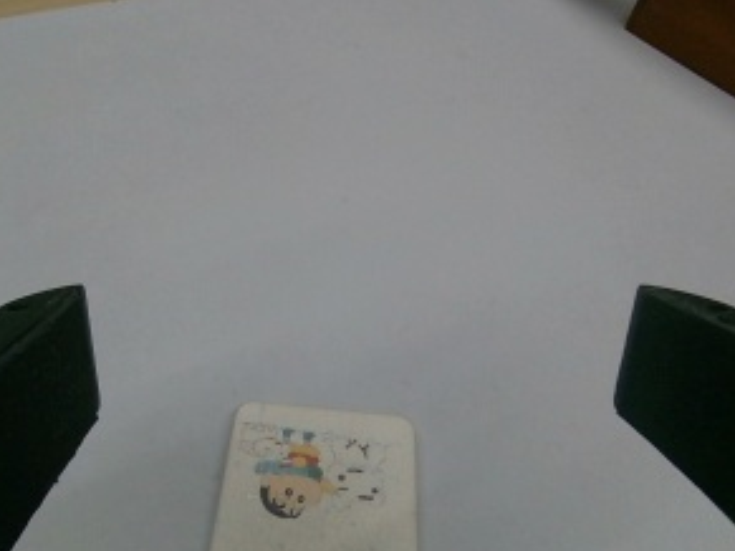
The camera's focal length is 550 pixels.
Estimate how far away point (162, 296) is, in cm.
20.9
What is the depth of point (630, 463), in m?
0.177
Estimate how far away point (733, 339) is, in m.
0.074
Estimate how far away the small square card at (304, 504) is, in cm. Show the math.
Real size ≈ 5.7 cm
Edge pixels: (221, 504), (415, 504)
Size in the image = 415 - 221 = 194 px
Distance = focal length * real size / size in the image = 550 * 5.7 / 194 = 16.2 cm
